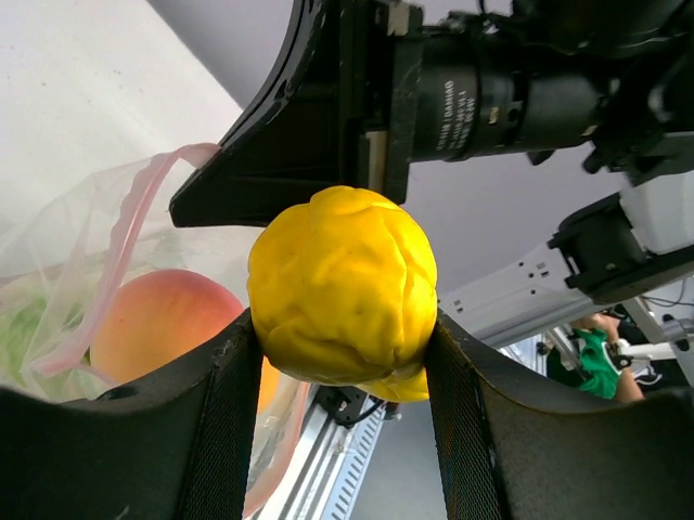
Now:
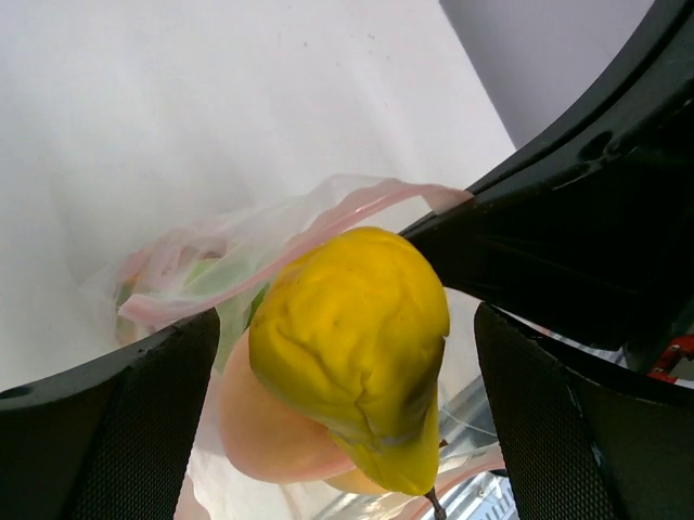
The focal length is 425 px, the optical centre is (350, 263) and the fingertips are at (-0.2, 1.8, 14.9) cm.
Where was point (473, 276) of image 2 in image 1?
[244, 209]
